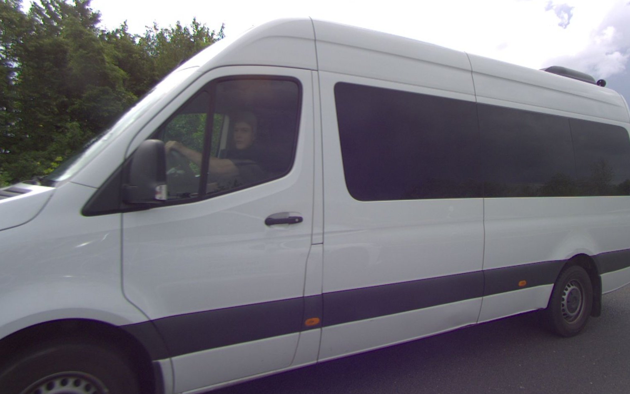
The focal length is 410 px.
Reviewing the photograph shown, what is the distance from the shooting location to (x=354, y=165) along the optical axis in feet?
8.19

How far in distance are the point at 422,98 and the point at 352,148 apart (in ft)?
2.41

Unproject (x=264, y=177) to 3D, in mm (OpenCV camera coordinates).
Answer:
(-307, -118, 2541)

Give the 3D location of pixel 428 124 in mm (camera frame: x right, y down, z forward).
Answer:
(868, -527, 3075)

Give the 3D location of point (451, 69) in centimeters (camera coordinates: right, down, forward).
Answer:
(113, -101, 329)

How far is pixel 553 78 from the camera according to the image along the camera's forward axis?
403 cm

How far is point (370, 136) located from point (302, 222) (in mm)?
802

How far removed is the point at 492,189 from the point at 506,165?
0.24 metres

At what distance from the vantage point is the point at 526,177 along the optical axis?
3544mm

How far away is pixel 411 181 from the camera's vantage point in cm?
300

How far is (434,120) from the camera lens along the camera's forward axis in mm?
3115

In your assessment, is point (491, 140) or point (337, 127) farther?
point (491, 140)

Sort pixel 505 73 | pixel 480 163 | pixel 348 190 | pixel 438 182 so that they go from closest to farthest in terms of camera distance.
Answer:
pixel 348 190, pixel 438 182, pixel 480 163, pixel 505 73

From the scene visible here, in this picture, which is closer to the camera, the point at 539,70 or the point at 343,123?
the point at 343,123

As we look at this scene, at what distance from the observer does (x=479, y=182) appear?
3.16m

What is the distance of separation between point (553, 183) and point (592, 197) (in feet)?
2.29

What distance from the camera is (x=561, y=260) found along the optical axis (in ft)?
12.8

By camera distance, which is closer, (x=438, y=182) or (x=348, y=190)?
(x=348, y=190)

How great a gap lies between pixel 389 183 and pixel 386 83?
0.71 meters

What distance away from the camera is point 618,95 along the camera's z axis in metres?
4.59

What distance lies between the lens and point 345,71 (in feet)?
11.2

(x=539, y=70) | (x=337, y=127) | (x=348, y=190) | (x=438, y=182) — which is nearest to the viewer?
(x=348, y=190)

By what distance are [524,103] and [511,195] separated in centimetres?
86
